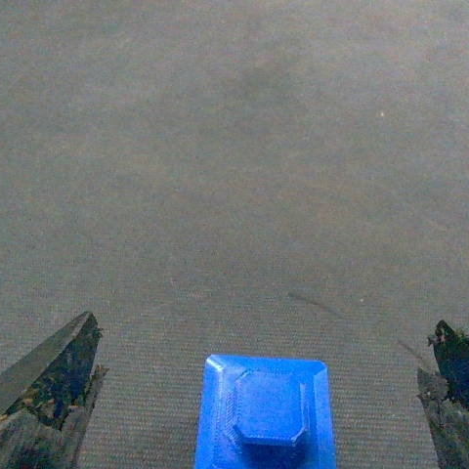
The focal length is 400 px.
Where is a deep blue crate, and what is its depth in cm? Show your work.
Position in the image: (264, 405)
Edge pixels: (200, 411), (330, 411)
Size in the image = 330 - 200 = 130 px
Actual size ≈ 4.2 cm
Distance from the camera = focal length × actual size / size in the image = 400 × 4.2 / 130 = 12.9 cm
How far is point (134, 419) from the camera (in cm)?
20.0
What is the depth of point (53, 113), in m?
0.403
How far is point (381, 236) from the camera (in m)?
0.291
